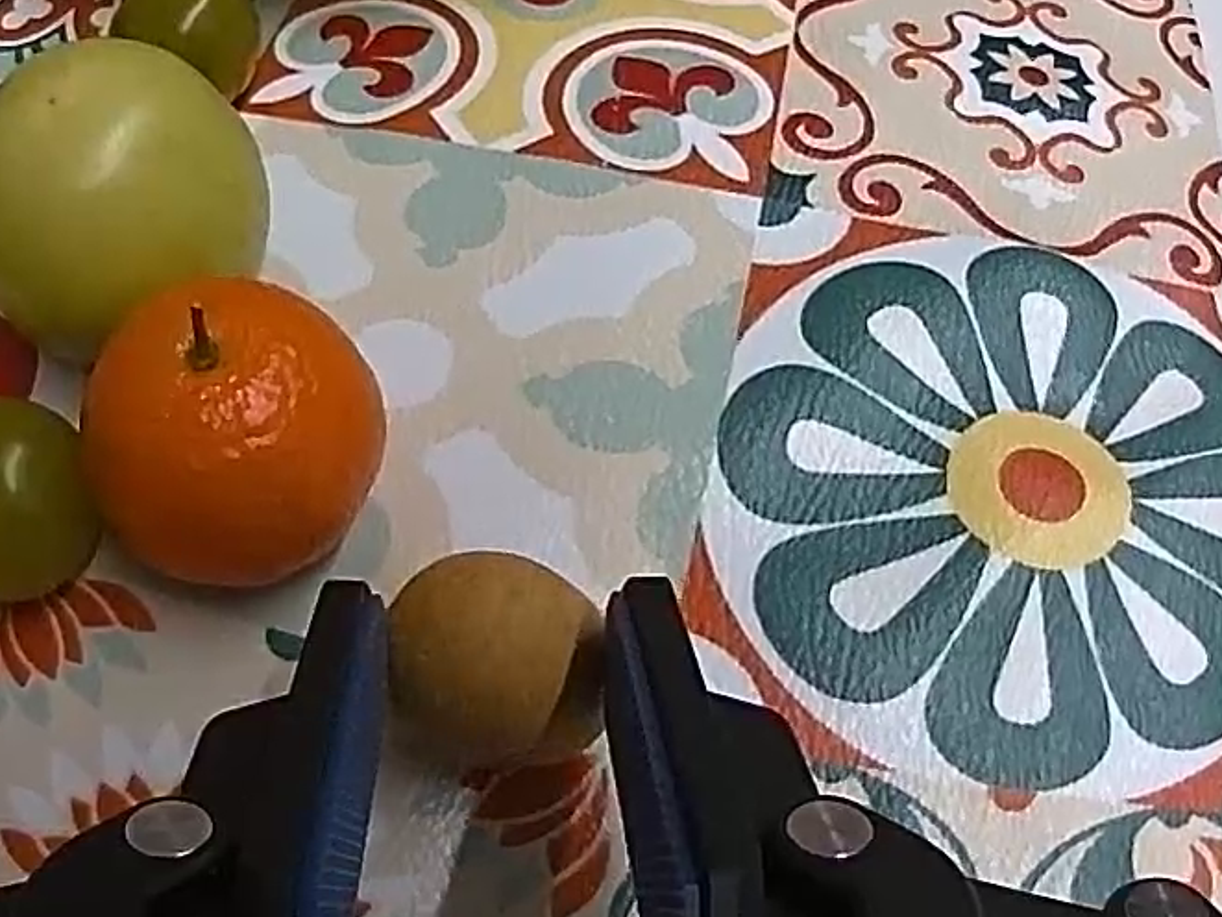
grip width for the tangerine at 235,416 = 38 millimetres
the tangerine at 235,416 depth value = 132 millimetres
